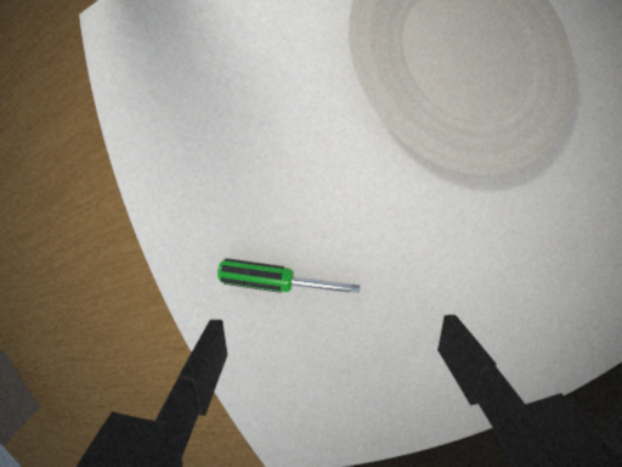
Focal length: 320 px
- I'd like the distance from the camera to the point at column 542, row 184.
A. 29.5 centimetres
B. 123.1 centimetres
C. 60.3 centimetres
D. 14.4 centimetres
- A. 29.5 centimetres
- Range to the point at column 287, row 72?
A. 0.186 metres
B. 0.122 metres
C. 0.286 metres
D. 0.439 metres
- C. 0.286 metres
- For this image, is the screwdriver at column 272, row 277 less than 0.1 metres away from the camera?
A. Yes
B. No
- B. No
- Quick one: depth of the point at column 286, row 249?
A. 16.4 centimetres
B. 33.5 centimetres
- B. 33.5 centimetres
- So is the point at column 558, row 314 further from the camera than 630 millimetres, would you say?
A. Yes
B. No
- B. No
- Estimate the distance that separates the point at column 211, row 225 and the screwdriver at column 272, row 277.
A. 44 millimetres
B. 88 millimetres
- B. 88 millimetres
